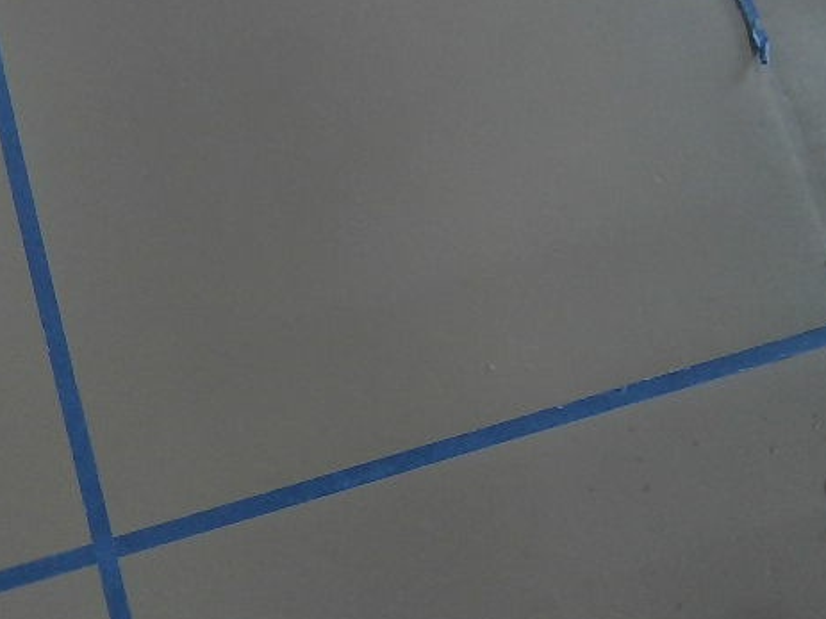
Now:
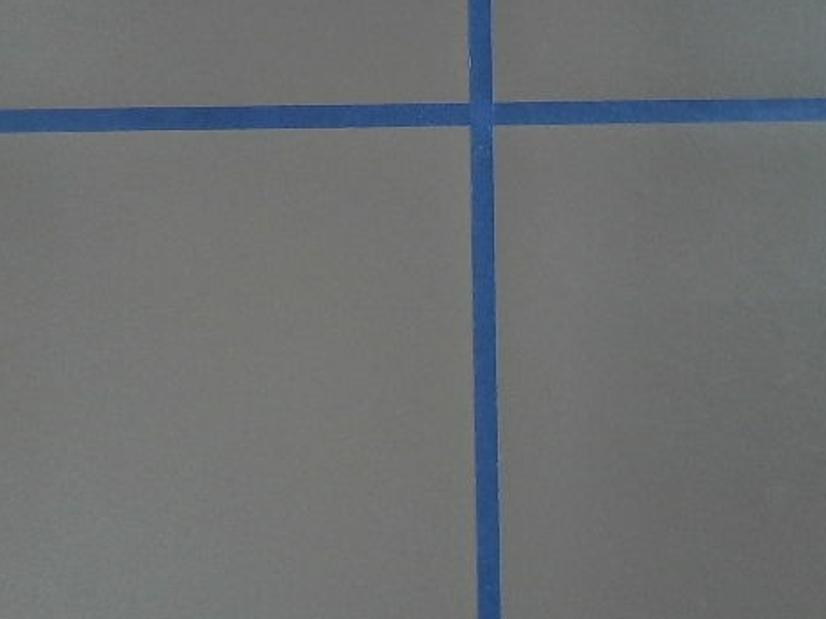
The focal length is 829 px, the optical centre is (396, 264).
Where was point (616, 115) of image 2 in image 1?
[224, 516]
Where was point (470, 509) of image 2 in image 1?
out of view
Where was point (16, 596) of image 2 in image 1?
out of view
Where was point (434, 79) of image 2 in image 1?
[60, 529]
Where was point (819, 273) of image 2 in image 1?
[435, 607]
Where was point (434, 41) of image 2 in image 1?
[54, 496]
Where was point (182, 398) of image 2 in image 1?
out of view
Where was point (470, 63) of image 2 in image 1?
[89, 506]
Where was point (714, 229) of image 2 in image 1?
[334, 593]
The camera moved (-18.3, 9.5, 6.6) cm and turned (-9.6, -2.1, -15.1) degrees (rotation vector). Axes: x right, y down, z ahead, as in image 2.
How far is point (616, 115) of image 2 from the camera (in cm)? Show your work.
In image 1: (224, 516)
Lens distortion: small
Without the rotation = (224, 516) rotated by (9.6, 2.1, 15.1) degrees = (221, 324)
Shift in x = 221 - 616 = -395 px
Pixels from centre = 221 - 396 = -175 px
Depth = (focal length * move right - pixels from centre * move ahead) / shift = (829 * (-18.3) - (-175) * 6.6) / (-395) = (-15170.7 - (-1155)) / (-395) = -14015.7 / (-395) = 35.5 cm
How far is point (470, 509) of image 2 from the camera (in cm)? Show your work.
In image 1: out of view, so can't triangulate
Estimated depth ~ 35.9 cm
